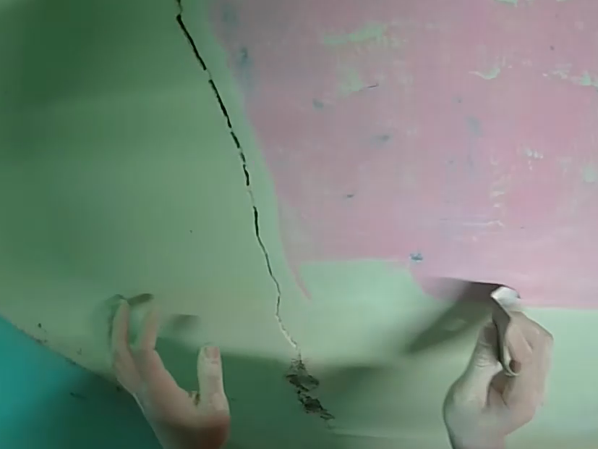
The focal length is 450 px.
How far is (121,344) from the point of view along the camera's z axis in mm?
377

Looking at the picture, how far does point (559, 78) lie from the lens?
0.186 m

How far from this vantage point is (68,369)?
573 millimetres

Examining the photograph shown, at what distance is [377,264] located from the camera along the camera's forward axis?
0.344 m

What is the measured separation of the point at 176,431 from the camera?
1.213ft

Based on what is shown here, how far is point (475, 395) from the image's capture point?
0.311 m

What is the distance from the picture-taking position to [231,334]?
1.536 ft

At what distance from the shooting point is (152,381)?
364mm

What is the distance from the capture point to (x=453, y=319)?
15.80 inches

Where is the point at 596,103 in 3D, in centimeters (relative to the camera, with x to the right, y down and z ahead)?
(15.5, -7.3, 19.3)
